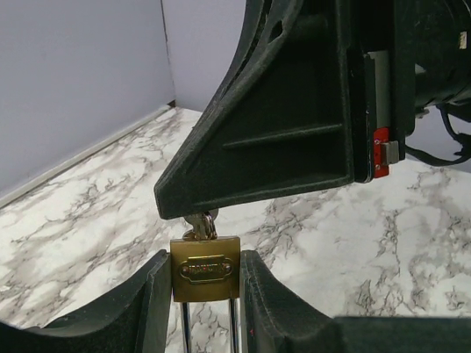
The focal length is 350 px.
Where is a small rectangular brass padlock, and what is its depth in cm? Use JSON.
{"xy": [206, 265], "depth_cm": 14.2}
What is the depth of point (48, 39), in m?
0.531
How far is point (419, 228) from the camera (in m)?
0.441
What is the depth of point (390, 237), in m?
0.431
